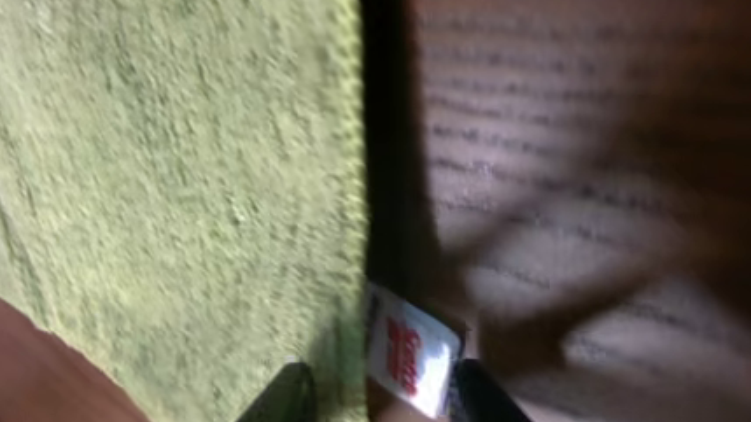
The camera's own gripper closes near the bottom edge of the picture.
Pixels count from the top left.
how far left or right do the fingers have to go to be in line with the cloth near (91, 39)
Round it. Answer: 2 inches to the left.
In the tool frame, what's the up-or-down component of the offset to the cloth from the tool axis? Round it. Answer: 2 inches up.
How much reach is still needed along the approach axis to get level with the cloth? Round it. Answer: 2 inches.
What's the range from the camera to the tiny white tag? Round it. Answer: 4 inches.
